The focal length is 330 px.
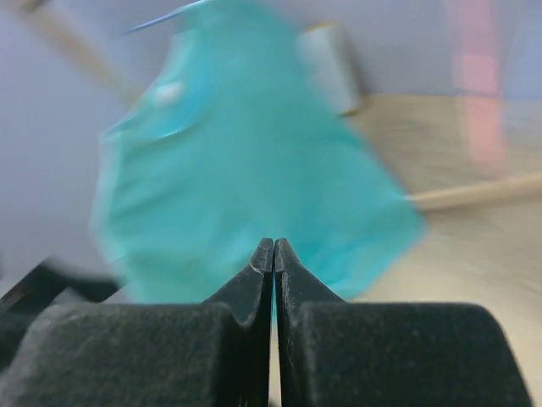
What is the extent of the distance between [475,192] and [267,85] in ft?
1.233

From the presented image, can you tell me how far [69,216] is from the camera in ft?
2.340

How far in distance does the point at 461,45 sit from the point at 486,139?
0.181 m

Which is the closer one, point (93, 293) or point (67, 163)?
point (93, 293)

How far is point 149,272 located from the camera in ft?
1.313

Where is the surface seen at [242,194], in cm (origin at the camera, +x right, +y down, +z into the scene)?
(-5.0, -2.0, 49.4)

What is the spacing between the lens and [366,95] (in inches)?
33.39

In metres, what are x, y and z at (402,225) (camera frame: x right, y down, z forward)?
(0.225, 0.031, 0.593)

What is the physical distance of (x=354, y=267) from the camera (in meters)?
0.620

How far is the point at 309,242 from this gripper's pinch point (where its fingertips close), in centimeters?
49.1

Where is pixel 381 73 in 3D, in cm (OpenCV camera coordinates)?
(25.2, -32.3, 79.3)

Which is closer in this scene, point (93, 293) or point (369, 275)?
point (93, 293)

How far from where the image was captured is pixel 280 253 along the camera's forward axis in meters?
0.119

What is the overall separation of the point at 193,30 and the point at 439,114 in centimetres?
53.4

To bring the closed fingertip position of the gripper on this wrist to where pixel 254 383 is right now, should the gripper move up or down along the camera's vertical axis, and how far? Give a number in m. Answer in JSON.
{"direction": "down", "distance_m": 0.019}

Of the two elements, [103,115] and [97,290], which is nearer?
[97,290]

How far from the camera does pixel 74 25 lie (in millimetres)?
382

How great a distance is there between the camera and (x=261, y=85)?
1.583ft

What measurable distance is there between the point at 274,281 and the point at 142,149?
322mm

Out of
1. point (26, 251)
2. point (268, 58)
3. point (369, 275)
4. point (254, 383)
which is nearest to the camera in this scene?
point (254, 383)

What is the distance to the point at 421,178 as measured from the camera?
25.38 inches

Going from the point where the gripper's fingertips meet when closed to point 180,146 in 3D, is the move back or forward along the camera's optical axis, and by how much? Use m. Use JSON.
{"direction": "forward", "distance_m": 0.254}

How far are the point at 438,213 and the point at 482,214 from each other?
2.69 inches

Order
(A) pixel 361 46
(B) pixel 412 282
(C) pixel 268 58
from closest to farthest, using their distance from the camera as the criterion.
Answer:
(C) pixel 268 58 → (B) pixel 412 282 → (A) pixel 361 46

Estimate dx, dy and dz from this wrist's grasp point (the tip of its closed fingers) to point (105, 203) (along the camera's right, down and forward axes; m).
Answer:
(-0.184, -0.020, 0.207)

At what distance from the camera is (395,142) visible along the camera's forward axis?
0.724 metres

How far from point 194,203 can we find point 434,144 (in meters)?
0.502
